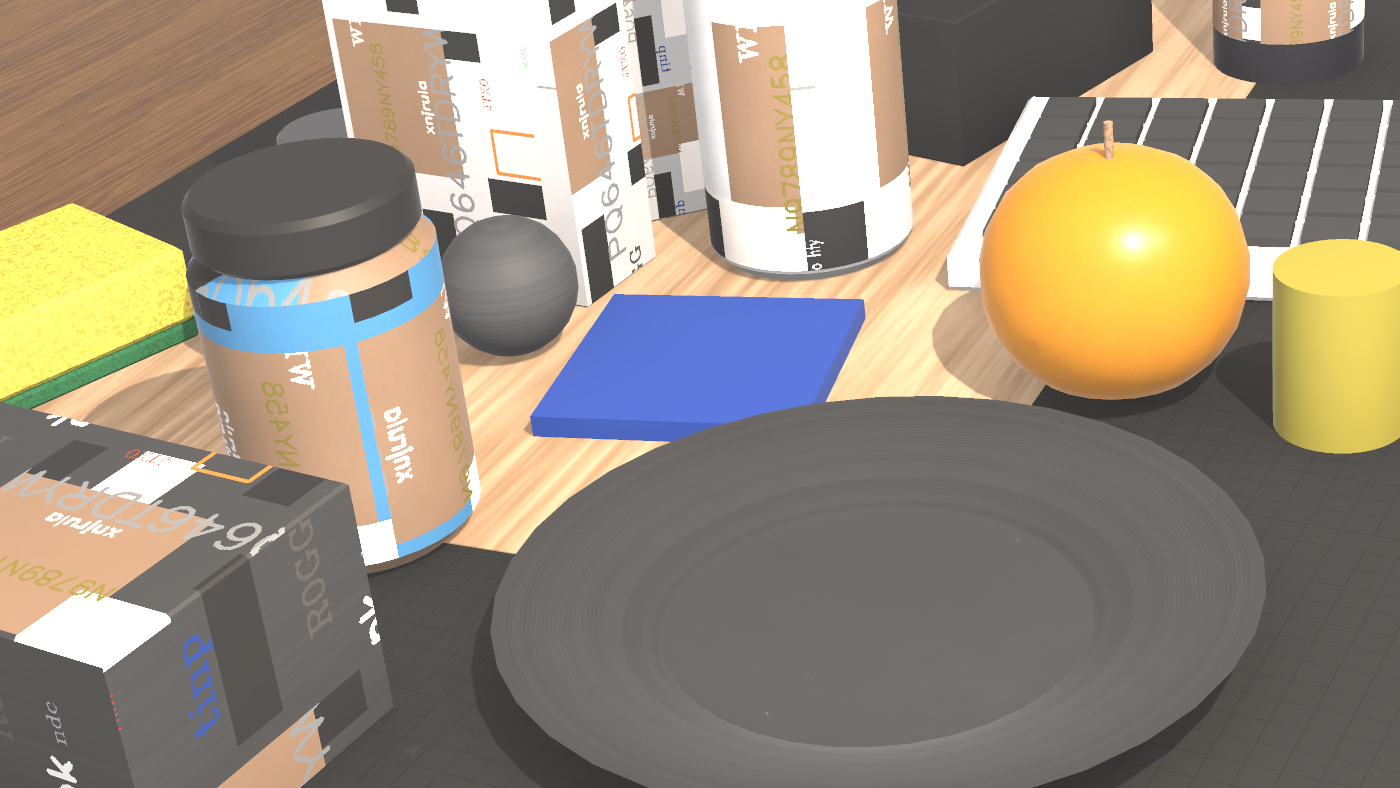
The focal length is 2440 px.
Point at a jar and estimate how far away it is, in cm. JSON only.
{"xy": [335, 334], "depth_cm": 60.3}
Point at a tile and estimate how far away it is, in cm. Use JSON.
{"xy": [696, 364], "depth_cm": 71.3}
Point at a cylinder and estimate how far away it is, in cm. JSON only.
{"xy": [1337, 345], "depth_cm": 62.7}
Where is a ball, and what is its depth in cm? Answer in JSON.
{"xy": [509, 285], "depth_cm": 72.0}
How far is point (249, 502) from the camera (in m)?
0.552
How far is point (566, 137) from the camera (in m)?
0.746
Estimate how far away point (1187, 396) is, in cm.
67.8
